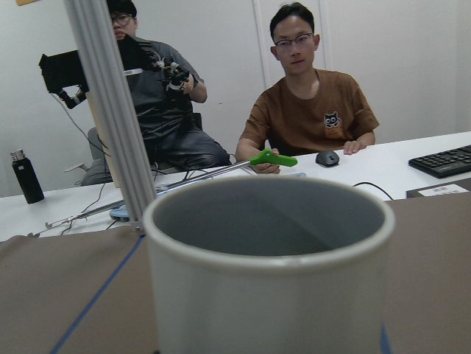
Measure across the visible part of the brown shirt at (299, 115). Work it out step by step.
Real size ~ 53.2 cm
Edge pixels: (244, 129), (365, 99)
Size in the image = sqrt((365 - 244)**2 + (129 - 99)**2) = 125 px
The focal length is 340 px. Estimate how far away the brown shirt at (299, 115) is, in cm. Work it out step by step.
Depth = focal length * real size / size in the image = 340 * 53.2 / 125 = 144.7 cm
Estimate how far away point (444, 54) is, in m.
2.234
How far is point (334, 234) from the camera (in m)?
0.155
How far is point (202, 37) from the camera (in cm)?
237.6
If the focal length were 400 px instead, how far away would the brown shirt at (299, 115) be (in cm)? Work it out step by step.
Depth = focal length * real size / size in the image = 400 * 53.2 / 125 = 170.2 cm
